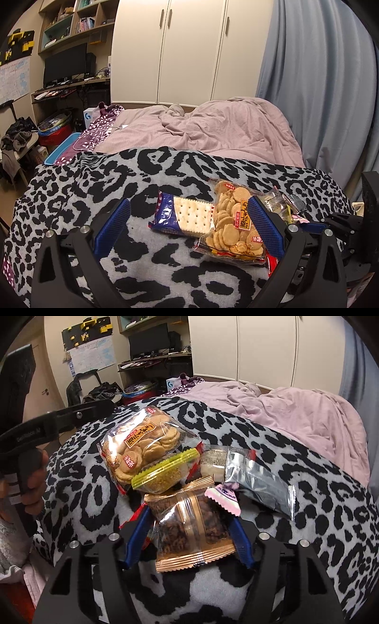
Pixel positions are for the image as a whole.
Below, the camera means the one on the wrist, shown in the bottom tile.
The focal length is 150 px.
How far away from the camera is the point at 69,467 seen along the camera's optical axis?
19.8 centimetres

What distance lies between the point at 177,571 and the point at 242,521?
6.8 cm

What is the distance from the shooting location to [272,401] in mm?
579

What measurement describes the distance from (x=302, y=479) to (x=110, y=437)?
24.2 centimetres

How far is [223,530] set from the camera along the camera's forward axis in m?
0.097

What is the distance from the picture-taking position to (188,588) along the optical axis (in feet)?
0.293

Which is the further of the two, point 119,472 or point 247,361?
point 247,361

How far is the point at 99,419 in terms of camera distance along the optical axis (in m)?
0.110

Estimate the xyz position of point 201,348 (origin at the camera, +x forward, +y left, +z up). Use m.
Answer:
(0.934, -0.116, 1.080)

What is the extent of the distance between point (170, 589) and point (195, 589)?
0.77 inches

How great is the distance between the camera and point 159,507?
0.347ft

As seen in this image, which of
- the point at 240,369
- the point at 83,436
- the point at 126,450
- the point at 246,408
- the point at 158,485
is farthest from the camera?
the point at 240,369

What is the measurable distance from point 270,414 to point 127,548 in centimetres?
68.4

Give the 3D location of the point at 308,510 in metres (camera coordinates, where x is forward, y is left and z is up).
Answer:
(0.117, -0.134, -0.044)

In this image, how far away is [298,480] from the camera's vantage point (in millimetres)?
144

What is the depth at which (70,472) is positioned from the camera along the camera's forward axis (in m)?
0.189

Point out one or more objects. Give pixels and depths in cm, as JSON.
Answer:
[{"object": "yellow-edged packet", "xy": [163, 472], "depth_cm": 10.9}, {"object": "small pink packet", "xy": [225, 498], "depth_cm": 10.2}, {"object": "silver packet", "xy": [258, 479], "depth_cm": 12.0}]

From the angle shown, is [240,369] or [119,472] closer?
[119,472]
